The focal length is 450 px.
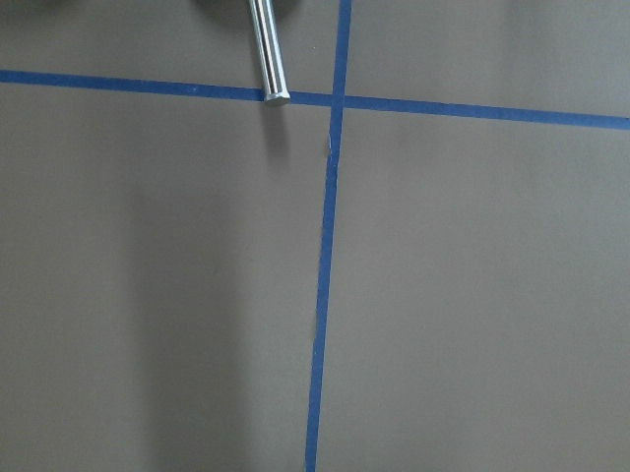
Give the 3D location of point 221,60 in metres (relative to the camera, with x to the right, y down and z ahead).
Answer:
(-0.077, -0.143, 0.373)

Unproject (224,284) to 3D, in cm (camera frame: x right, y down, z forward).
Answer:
(-7.7, 4.3, 38.6)

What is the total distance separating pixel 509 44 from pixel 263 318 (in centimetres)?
30.9

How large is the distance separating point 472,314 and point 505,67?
0.210 metres

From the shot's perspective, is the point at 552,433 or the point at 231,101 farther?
the point at 552,433

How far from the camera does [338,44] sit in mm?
374

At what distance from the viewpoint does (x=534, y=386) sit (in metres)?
0.400

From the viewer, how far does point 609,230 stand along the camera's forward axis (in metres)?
0.392

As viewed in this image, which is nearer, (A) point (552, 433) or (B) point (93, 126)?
(B) point (93, 126)

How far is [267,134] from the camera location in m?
0.378

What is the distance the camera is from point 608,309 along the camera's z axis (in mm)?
397

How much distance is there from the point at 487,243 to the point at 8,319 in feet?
1.350

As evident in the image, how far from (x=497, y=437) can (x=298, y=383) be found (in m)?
0.183

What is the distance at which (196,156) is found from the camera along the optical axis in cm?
37.8

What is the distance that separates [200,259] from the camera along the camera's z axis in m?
0.384

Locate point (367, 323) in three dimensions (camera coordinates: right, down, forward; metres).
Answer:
(0.044, 0.076, 0.392)

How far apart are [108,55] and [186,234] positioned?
6.23 inches

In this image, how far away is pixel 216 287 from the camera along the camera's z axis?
15.20 inches

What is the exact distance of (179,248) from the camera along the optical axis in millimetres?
383

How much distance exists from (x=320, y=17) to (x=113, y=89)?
0.588ft
